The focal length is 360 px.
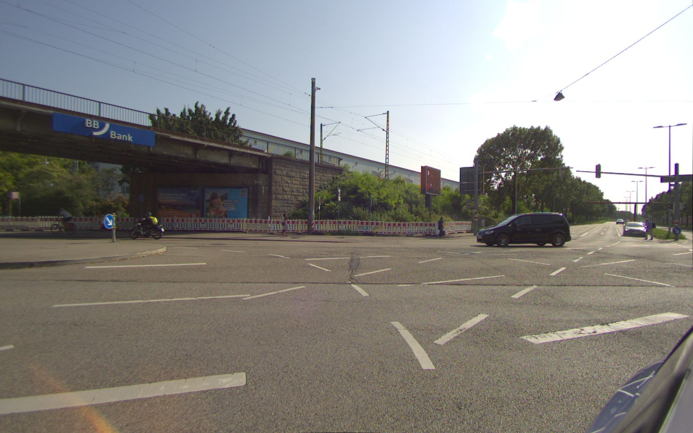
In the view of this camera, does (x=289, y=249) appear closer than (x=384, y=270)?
No

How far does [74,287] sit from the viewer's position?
6946 mm

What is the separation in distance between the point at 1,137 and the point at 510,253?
26620 millimetres

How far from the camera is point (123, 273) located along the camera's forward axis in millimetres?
8531

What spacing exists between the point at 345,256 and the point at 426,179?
26.3 m

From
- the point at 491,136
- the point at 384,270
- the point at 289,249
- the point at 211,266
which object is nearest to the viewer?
the point at 384,270

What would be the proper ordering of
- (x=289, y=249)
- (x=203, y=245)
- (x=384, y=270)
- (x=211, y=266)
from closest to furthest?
(x=384, y=270), (x=211, y=266), (x=289, y=249), (x=203, y=245)

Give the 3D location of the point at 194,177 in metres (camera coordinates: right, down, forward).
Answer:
(-12.16, -2.77, 29.42)

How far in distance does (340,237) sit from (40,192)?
28.2m

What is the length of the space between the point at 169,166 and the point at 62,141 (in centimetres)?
830

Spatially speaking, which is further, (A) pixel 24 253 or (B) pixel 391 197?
(B) pixel 391 197

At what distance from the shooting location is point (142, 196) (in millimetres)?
27747

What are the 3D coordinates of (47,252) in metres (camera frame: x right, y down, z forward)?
(-8.91, 1.17, 10.85)

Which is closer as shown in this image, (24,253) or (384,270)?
(384,270)

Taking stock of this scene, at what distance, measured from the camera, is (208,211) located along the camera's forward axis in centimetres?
2925

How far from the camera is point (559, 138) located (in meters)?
43.9

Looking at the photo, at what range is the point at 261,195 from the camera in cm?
2939

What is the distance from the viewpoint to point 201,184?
29.4 meters

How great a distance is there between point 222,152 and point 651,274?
25678 mm

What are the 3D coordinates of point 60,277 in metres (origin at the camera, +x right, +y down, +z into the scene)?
(-6.23, 1.39, 7.94)

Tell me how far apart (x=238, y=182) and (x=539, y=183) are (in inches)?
1618

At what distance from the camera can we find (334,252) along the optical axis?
13.0 metres

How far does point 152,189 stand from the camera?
29.6 m
